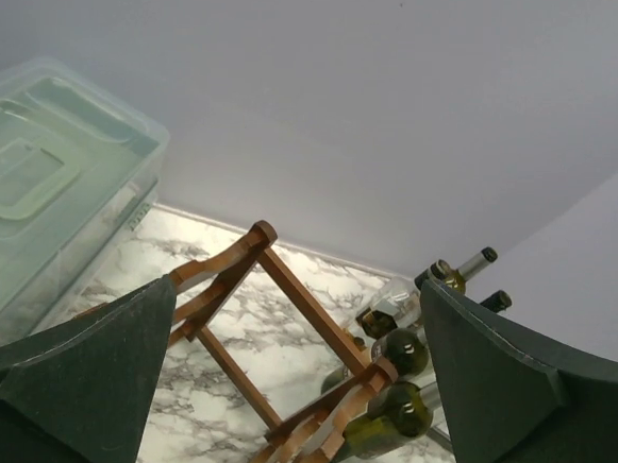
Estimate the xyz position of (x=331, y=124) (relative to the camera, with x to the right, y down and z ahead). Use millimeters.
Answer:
(38, -179, 699)

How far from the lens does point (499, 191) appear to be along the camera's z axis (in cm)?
87.0

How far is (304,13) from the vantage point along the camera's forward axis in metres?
0.56

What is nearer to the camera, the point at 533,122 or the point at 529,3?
the point at 529,3

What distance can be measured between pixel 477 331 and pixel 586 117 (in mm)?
833

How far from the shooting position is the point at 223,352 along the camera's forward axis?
0.61 metres

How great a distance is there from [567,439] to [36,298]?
44.9 centimetres

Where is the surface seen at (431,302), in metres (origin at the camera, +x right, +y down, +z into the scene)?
(0.041, 0.023, 0.137)

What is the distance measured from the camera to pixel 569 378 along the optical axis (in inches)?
2.47

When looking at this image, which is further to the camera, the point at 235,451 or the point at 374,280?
the point at 374,280

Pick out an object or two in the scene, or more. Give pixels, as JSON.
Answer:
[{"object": "clear plastic lidded box", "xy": [36, 188]}]

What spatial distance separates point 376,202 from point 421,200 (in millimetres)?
98

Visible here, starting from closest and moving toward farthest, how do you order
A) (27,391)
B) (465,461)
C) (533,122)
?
(27,391) → (465,461) → (533,122)

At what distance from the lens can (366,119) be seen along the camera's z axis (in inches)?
27.55

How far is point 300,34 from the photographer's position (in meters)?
0.58

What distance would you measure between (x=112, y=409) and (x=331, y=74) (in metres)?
0.61

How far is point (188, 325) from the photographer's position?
612 millimetres

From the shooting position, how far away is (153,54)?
57.9cm
